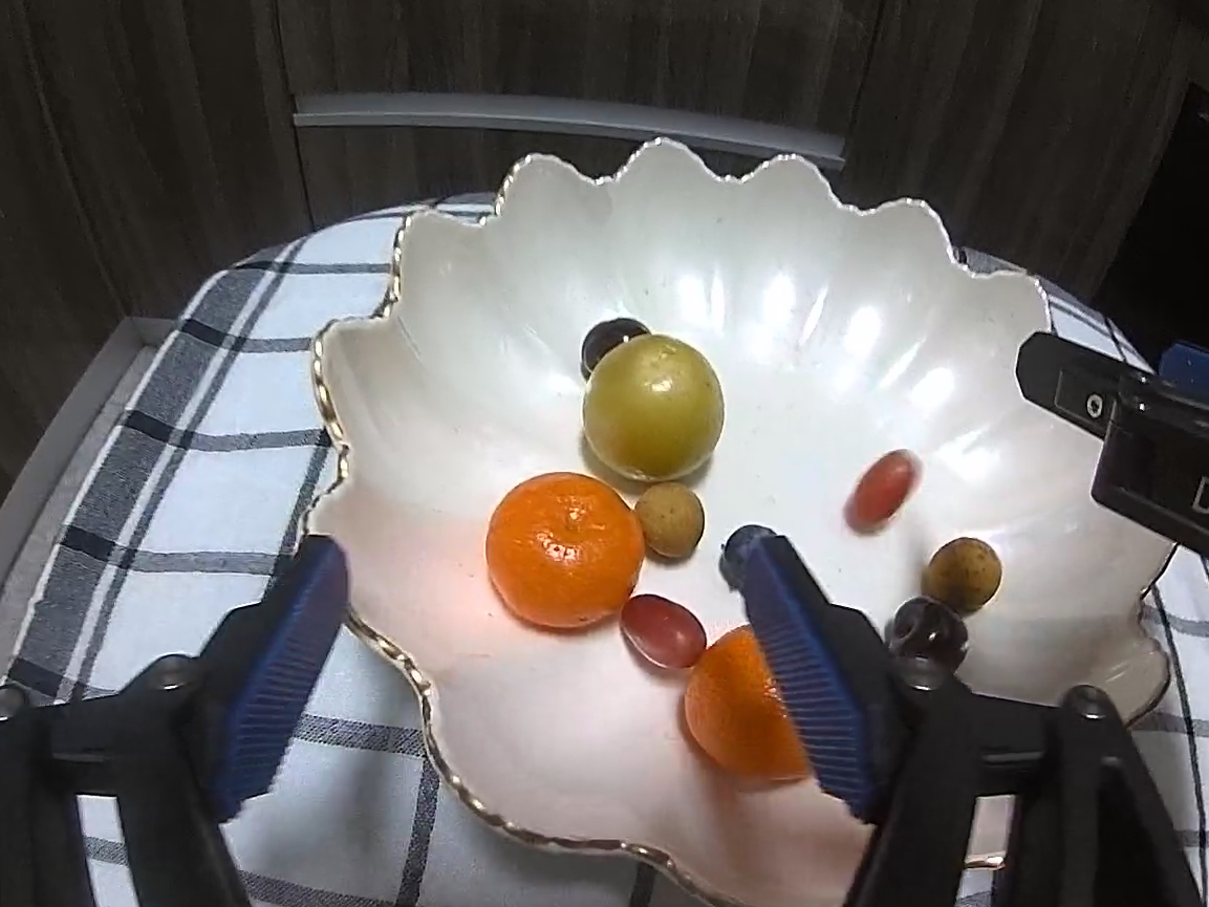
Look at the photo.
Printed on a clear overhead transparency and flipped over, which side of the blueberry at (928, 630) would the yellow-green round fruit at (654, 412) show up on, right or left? right
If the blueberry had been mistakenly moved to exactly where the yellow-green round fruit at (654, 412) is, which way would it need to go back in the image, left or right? right
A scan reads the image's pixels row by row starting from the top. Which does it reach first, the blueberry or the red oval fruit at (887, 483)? the red oval fruit
